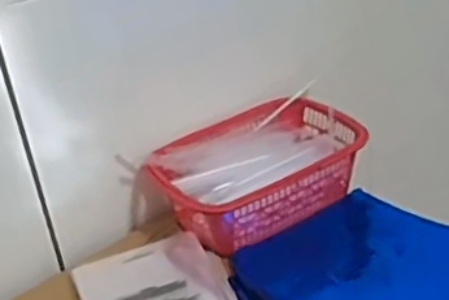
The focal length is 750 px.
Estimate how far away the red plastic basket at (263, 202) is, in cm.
78.3
